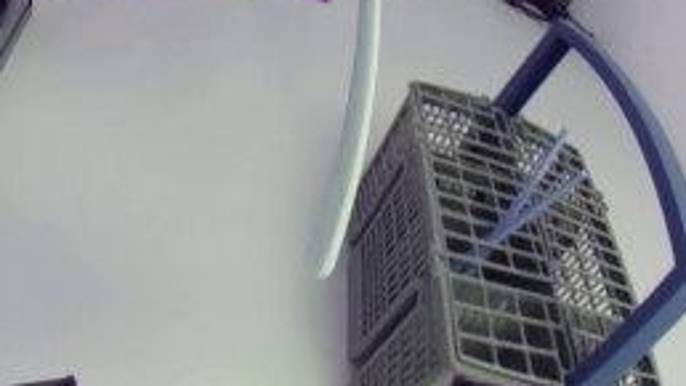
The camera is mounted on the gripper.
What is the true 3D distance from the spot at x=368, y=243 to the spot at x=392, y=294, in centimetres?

about 6.8 centimetres

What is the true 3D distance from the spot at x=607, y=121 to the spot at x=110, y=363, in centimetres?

about 77.0 centimetres

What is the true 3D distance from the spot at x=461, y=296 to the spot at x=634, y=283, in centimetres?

about 37.7 centimetres

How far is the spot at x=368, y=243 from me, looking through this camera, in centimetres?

about 40.7 centimetres

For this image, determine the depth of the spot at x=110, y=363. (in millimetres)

about 308 millimetres

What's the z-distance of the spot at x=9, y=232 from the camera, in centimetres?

about 33.6 centimetres

